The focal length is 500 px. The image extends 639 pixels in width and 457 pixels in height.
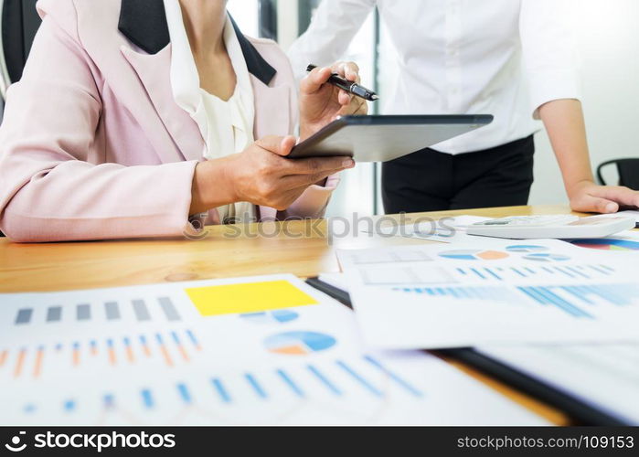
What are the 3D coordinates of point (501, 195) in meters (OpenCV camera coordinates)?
(0.46, -0.08, 1.26)

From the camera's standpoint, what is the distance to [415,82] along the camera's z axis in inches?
51.9

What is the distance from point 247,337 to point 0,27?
844 mm

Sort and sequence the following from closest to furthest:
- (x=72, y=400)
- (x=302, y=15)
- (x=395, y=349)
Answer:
1. (x=72, y=400)
2. (x=395, y=349)
3. (x=302, y=15)

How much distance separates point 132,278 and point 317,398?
0.89ft

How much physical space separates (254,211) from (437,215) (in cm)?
35

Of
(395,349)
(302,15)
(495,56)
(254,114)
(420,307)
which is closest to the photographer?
(395,349)

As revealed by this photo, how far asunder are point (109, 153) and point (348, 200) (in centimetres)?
238

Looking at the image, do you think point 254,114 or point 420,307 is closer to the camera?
point 420,307

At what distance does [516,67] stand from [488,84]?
124 mm

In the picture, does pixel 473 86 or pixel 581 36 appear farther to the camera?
pixel 581 36

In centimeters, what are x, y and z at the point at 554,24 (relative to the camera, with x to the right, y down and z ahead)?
(51, -44, 107)

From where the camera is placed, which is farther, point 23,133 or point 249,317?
point 23,133

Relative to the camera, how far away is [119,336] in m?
0.28

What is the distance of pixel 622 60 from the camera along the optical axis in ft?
9.79

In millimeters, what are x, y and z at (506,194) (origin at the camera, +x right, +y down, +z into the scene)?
(480, -88, 1271)

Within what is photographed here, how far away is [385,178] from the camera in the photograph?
1.40 meters

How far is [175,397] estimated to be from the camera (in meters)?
0.21

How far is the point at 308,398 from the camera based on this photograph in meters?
0.21

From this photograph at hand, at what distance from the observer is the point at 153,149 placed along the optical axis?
777 mm

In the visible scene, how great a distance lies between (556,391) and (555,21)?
3.55ft

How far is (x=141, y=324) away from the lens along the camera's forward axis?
30cm

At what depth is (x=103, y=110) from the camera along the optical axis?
2.49 feet
